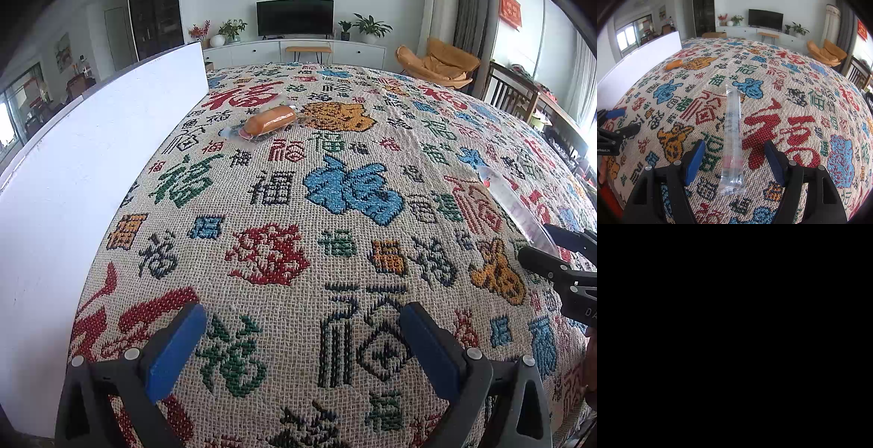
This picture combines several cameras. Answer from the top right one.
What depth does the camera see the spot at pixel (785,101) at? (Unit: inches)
6.5 inches
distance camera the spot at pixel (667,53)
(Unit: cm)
32.3 centimeters
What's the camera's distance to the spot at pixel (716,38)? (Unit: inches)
18.9 inches
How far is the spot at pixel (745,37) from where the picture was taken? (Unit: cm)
214.5 centimeters
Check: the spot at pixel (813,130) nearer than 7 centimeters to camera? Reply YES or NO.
NO
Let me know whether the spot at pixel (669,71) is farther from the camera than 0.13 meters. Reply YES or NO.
YES
